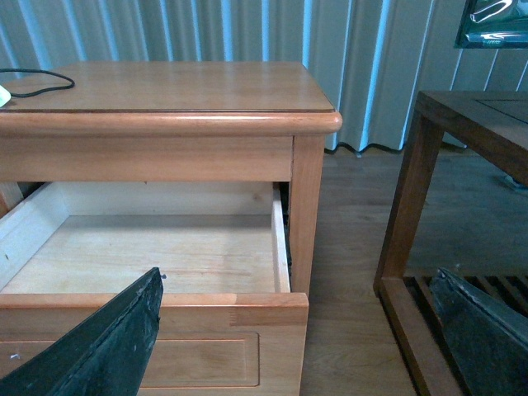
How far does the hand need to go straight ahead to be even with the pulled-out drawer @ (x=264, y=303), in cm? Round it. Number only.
10
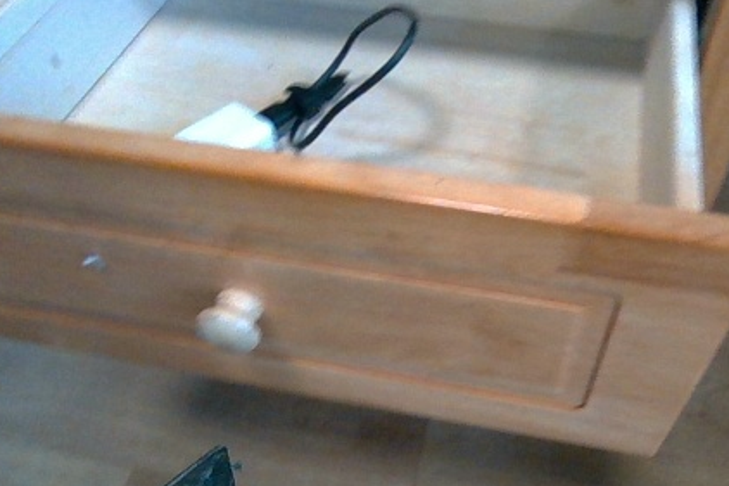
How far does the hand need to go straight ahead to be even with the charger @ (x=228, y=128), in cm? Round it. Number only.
30
